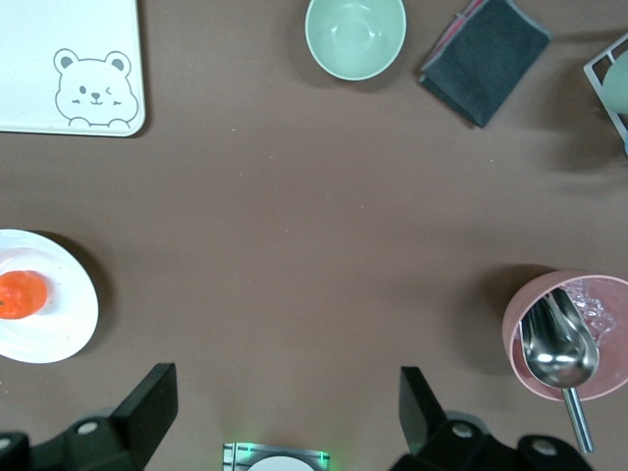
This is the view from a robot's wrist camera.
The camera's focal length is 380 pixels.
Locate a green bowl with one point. x=354, y=35
